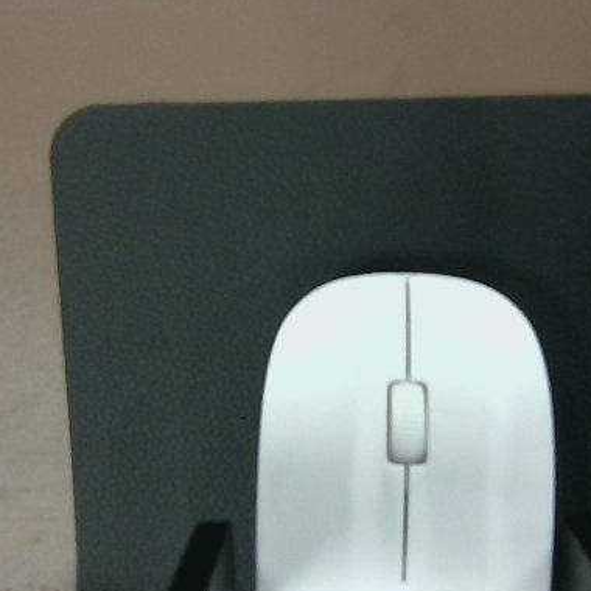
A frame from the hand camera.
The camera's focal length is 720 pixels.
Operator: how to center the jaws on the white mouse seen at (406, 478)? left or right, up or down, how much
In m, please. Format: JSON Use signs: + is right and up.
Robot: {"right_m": 0.002, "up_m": 0.023}
